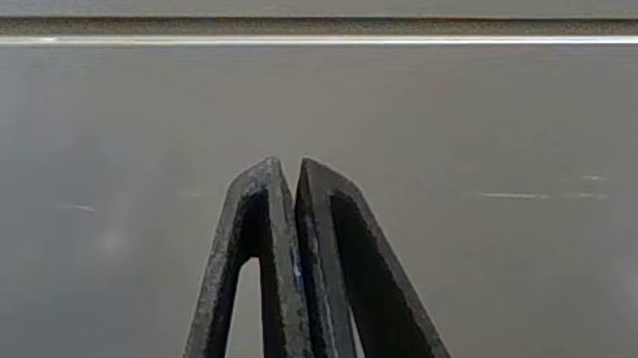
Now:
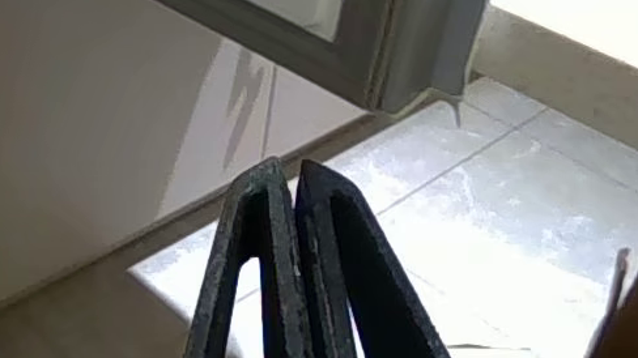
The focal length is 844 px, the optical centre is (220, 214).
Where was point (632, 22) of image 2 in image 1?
out of view
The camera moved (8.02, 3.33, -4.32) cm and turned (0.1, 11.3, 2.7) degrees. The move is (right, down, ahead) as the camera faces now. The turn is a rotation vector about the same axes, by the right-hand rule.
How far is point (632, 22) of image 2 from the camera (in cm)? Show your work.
Same point in image 1: out of view, so can't triangulate
Depth by eye ~ 51.3 cm
